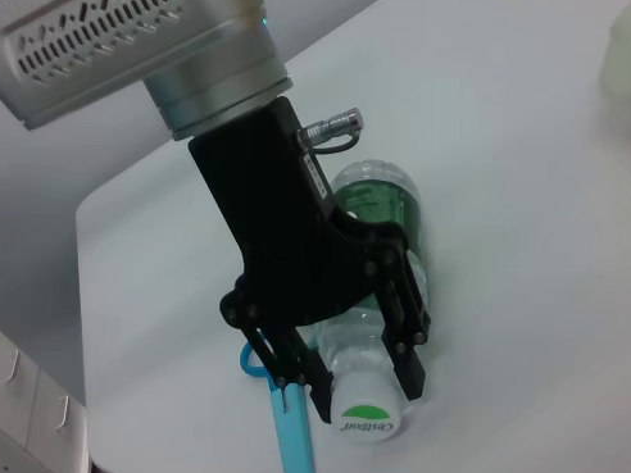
For this photo, is the point at (607,209) or the point at (12,191) closer to the camera?
the point at (607,209)
Give me the depth of the point at (330,59).
around 773 mm
The point at (441,315) and the point at (26,427): which of them is farther from the lens?
the point at (26,427)
